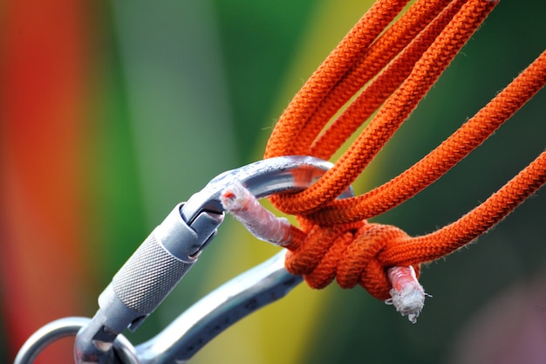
> Roughly how long would you say the rope knot is? Round it. Use a full sentence.
The longest side of the rope knot is approximately 4 cm.
> Say the depth of the knurled locking sleeve located at (155, 269). Round it. Use a full sentence.
The knurled locking sleeve located at (155, 269) lies at roughly 30 cm from the camera.
> How wide does the rope knot measure? Round it. Use a full sentence.
To fit around the rope knot, the fingers should spread 2 cm.
> What is the longest dimension of the knurled locking sleeve located at (155, 269)? Round it. Use a full sentence.
At its longest, the knurled locking sleeve located at (155, 269) measures roughly 4 cm.
> Is the breadth of the knurled locking sleeve located at (155, 269) smaller than 3 cm?
Yep
